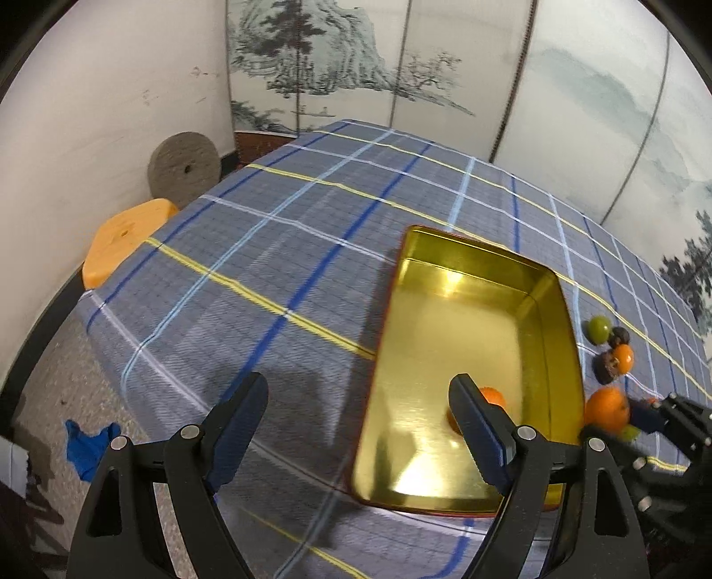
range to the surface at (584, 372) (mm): 220
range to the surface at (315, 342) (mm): 222
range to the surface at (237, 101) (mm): 1170
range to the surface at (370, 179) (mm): 397
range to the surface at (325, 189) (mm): 367
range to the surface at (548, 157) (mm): 653
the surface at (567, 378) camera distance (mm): 181
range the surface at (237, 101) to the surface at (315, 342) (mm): 1670
